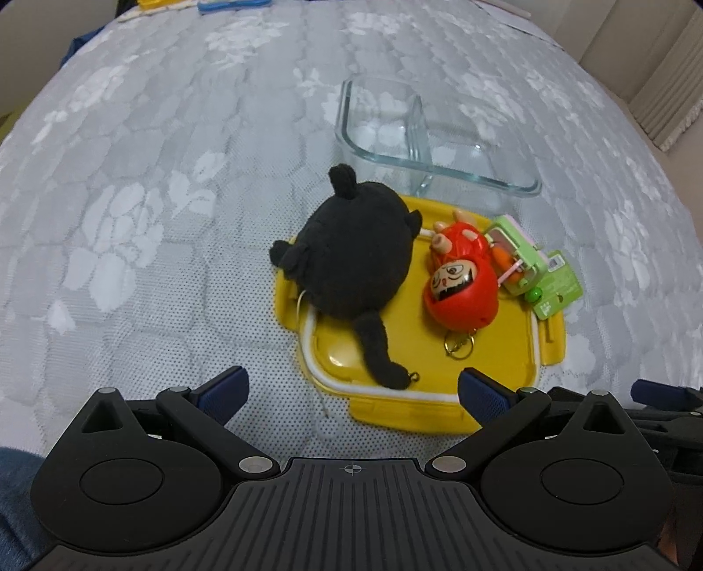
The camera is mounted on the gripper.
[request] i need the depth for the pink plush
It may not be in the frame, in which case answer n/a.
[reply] n/a
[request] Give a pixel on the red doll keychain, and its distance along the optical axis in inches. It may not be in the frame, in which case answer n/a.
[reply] x=462, y=286, 7.7 inches
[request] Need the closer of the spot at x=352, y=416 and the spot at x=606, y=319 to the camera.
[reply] the spot at x=352, y=416
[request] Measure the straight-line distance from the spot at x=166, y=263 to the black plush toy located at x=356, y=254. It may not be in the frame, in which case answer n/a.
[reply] 5.8 inches
